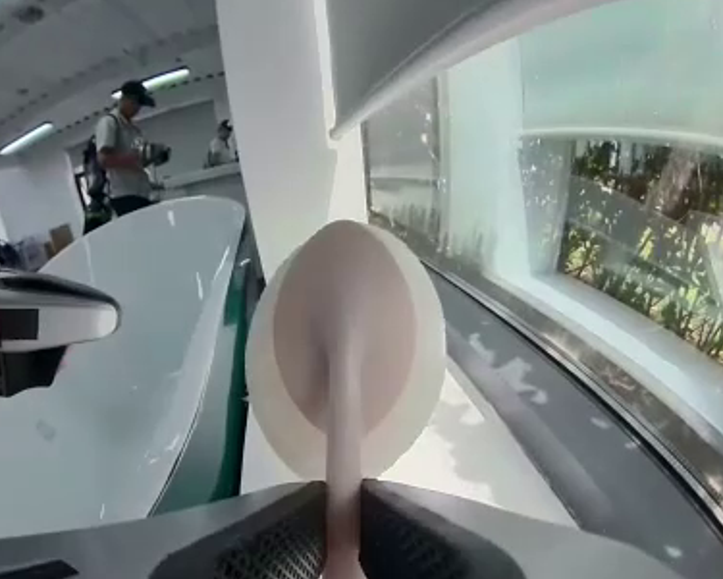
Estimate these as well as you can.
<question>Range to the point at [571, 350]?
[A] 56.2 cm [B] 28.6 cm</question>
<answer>[B]</answer>
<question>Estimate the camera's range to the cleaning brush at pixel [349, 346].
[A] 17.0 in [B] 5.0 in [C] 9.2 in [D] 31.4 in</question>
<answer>[B]</answer>
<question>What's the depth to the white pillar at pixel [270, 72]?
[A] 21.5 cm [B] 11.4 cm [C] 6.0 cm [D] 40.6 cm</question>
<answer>[D]</answer>
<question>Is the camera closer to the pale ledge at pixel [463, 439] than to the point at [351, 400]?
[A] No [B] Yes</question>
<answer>[A]</answer>
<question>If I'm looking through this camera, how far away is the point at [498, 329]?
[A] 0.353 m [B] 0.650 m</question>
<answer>[A]</answer>
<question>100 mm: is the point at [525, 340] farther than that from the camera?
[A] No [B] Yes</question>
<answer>[B]</answer>
